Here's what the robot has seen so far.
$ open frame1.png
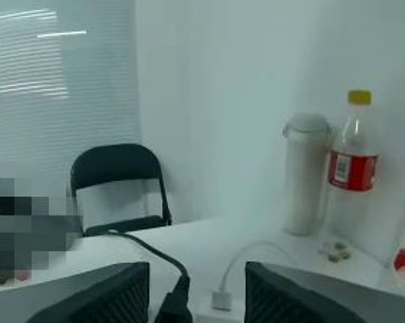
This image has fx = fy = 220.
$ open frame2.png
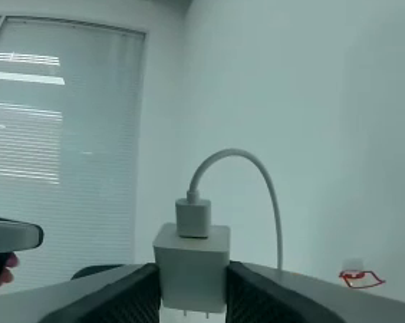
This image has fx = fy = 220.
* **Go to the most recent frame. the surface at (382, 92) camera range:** 29.4 cm.
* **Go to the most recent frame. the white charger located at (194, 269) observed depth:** 9.9 cm.
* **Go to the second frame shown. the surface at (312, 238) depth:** 41.5 cm.
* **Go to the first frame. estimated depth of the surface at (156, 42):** 102.9 cm.
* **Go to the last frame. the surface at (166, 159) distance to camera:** 137.9 cm.
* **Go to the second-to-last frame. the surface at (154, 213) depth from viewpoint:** 123.4 cm.
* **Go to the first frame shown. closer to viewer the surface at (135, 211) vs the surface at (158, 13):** The surface at (158, 13).
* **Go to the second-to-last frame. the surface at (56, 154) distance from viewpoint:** 102.7 cm.
